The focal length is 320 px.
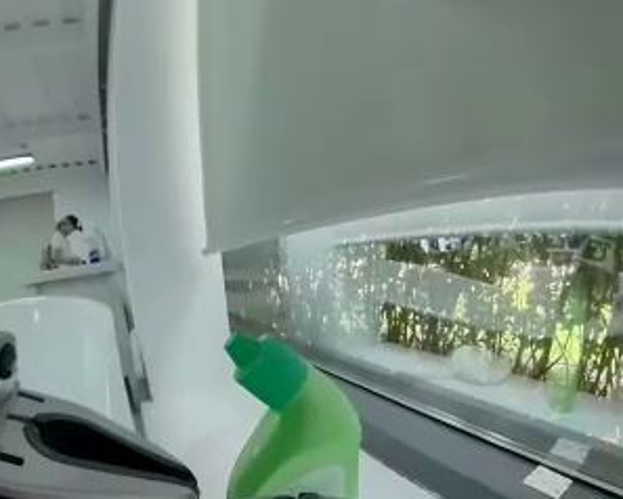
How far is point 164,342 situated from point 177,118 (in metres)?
0.52

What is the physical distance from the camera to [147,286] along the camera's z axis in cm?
65.7

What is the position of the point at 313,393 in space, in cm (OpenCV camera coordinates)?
(0.2, 7.2, 14.9)

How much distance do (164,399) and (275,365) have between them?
659 mm

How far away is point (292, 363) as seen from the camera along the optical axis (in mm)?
150

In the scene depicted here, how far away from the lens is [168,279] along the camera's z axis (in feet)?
2.22

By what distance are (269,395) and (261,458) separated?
0.124 feet

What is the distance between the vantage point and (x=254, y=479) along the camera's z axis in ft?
0.45

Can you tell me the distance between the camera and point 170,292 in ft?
2.22

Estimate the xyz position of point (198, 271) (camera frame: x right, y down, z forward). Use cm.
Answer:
(-25.8, 4.4, 70.5)

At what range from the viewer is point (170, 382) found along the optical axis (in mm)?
653

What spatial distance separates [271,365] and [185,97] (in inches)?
30.21

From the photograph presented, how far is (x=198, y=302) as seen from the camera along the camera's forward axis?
699 millimetres

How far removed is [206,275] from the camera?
71.2cm

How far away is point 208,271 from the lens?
716 mm

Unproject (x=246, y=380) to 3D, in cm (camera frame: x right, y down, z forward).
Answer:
(-3.2, 6.3, 14.3)
